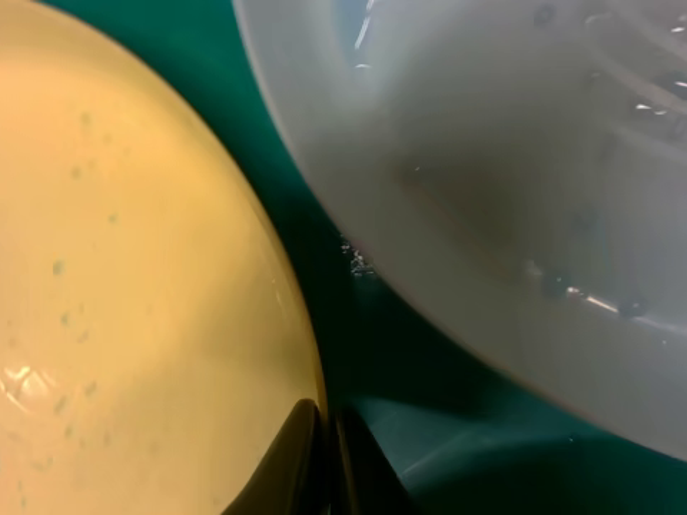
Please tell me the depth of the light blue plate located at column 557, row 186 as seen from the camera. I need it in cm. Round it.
Somewhere near 9cm.
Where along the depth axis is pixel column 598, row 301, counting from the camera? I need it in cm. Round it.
Roughly 9cm.
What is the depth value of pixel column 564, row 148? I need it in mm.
It's about 85mm away.
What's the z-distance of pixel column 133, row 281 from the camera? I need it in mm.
Estimated at 122mm.
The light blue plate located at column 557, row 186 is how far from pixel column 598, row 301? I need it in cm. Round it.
Roughly 2cm.
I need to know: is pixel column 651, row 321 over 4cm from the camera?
Yes.
